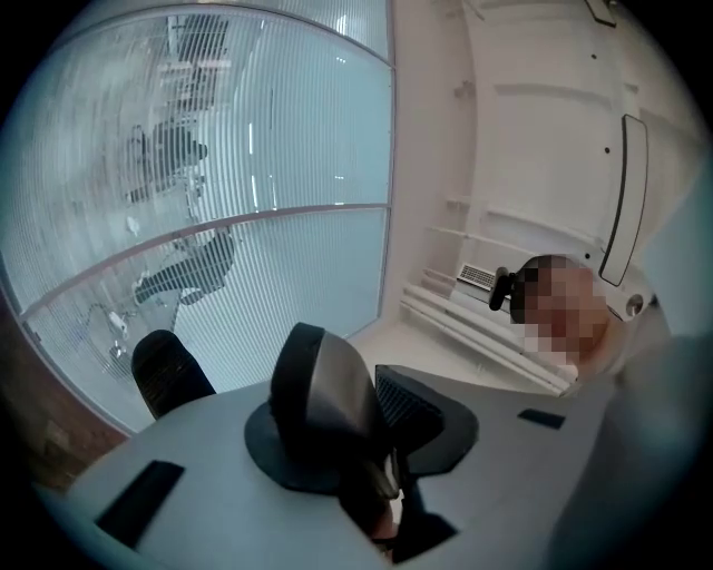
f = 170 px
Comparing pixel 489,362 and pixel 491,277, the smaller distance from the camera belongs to pixel 491,277.
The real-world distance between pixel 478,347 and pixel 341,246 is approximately 1.63 meters.
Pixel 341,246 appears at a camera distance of 1.11 meters.
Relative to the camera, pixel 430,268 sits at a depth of 2.19 meters.
